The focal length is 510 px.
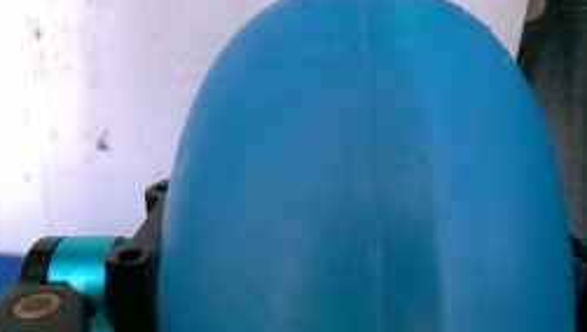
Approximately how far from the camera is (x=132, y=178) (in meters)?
0.338

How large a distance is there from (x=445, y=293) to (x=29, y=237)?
13.86 inches

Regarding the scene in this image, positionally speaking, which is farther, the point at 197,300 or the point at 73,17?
the point at 73,17

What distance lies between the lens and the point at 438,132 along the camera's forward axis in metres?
0.069

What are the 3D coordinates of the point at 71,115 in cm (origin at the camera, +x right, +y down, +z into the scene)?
(-14.2, -3.2, 32.6)

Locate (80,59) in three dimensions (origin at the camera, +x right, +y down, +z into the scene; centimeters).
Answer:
(-13.1, -6.5, 31.6)

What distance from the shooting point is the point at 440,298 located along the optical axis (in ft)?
0.204

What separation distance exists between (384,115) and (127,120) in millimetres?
284

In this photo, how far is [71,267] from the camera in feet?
0.277

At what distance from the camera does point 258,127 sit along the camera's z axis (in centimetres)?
7.2

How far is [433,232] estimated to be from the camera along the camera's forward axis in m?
0.065

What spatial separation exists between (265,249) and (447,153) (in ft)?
0.090

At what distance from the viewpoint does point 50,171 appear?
0.336 meters

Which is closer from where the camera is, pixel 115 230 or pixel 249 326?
pixel 249 326

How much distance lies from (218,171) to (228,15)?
0.258 metres

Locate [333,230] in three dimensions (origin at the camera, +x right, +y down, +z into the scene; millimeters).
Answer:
(5, 8, 65)

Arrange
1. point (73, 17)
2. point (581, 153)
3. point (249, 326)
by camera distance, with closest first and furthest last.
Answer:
1. point (249, 326)
2. point (73, 17)
3. point (581, 153)

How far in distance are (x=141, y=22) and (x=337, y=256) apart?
0.927 feet

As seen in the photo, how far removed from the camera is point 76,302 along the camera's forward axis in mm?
73

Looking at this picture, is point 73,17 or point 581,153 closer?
point 73,17

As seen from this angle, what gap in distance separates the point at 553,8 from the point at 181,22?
300mm

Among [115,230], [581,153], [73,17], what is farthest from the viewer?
[581,153]

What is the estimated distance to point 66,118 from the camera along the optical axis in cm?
32.6
